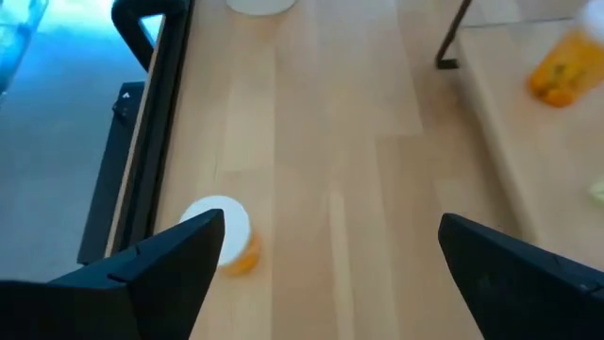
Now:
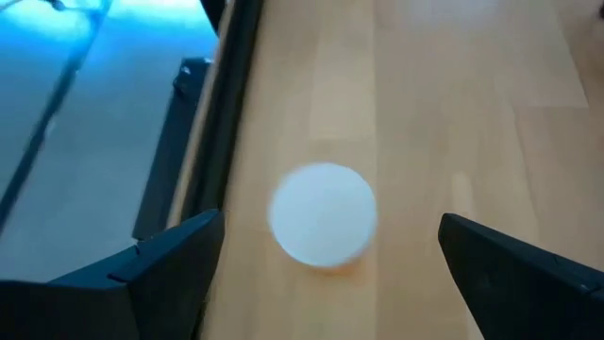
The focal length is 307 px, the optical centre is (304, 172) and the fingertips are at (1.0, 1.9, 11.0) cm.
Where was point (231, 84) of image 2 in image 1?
[156, 124]
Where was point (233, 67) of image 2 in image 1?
[158, 109]
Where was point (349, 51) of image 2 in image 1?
[256, 93]
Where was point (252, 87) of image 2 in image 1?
[176, 125]
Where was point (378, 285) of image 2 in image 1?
[272, 282]
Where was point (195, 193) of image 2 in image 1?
[125, 223]
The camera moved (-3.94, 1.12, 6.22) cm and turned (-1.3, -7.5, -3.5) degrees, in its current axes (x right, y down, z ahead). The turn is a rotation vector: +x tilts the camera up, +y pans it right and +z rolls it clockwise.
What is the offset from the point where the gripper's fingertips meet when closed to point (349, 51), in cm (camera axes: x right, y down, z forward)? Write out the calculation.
Match in image 1: (256, 93)
Lens distortion: small
Without the rotation = (256, 93) rotated by (1.3, 7.5, 3.5) degrees = (301, 85)
Parallax in x = 301 - 349 = -48 px
Pixels from centre = 301 - 304 = -3 px
Depth = (focal length * move right - pixels from centre * move ahead) / parallax = (307 * (-3.94) - (-3) * 6.22) / (-48) = (-1209.58 - (-18.66)) / (-48) = -1190.92 / (-48) = 24.8 cm
Right of the camera = (x - centre x) * depth / focal length = (349 - 304) * 24.8 / 307 = 3.6 cm
Down from the camera = (y - centre y) * depth / focal length = (51 - 172) * 24.8 / 307 = -9.8 cm
Offset = (right, down, depth) - fingertips = (3.6, -9.8, 24.8) - (1.0, 1.9, 11.0) = (2.6, -11.7, 13.8) cm
Would closing now pinch that exact spot? no
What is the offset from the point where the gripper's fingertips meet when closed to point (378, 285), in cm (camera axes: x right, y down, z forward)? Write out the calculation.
Match in image 1: (272, 282)
Lens distortion: small
Without the rotation = (272, 282) rotated by (1.3, 7.5, 3.5) degrees = (306, 273)
Parallax in x = 306 - 378 = -72 px
Pixels from centre = 306 - 304 = 2 px
Depth = (focal length * move right - pixels from centre * move ahead) / parallax = (307 * (-3.94) - 2 * 6.22) / (-72) = (-1209.58 - 12.44) / (-72) = -1222.02 / (-72) = 17.0 cm
Right of the camera = (x - centre x) * depth / focal length = (378 - 304) * 17.0 / 307 = 4.1 cm
Down from the camera = (y - centre y) * depth / focal length = (285 - 172) * 17.0 / 307 = 6.3 cm
Offset = (right, down, depth) - fingertips = (4.1, 6.3, 17.0) - (1.0, 1.9, 11.0) = (3.1, 4.4, 6.0) cm
Would closing now pinch that exact spot? no
